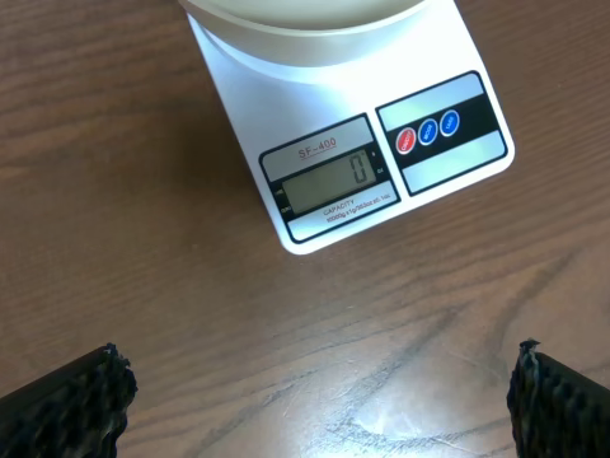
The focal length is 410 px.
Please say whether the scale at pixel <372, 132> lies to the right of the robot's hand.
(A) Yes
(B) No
(A) Yes
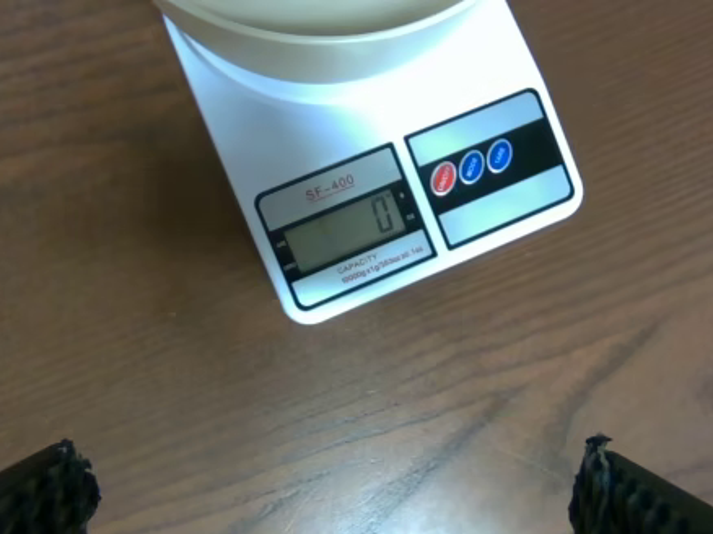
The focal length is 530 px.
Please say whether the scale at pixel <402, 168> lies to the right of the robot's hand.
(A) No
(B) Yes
(B) Yes
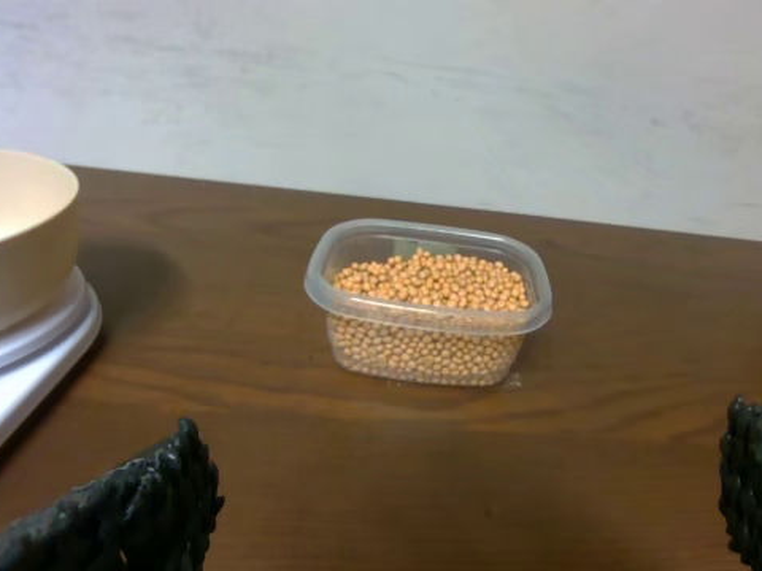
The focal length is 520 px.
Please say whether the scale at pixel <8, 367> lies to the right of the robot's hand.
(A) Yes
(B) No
(B) No
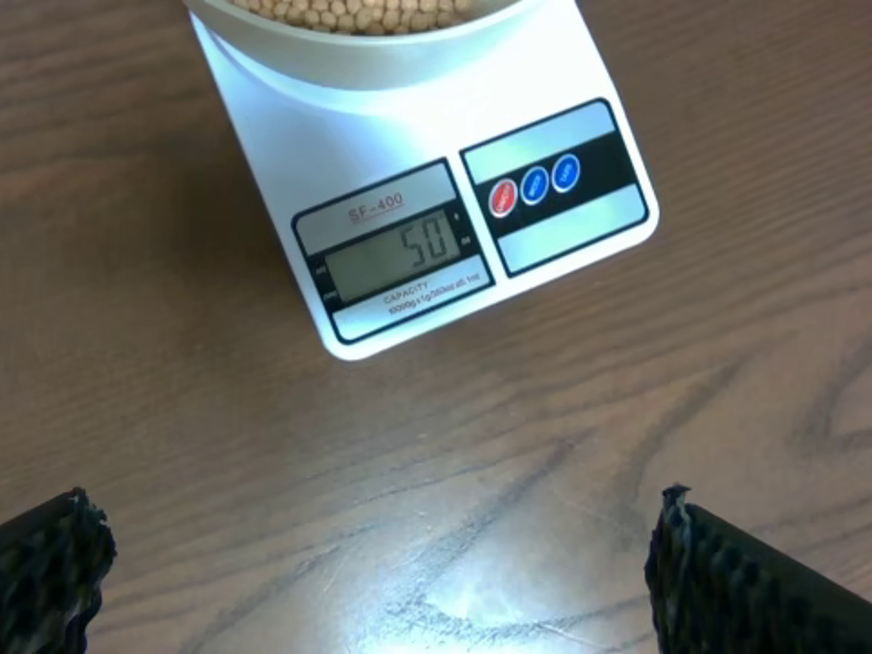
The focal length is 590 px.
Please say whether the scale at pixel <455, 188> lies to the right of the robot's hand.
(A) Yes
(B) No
(A) Yes
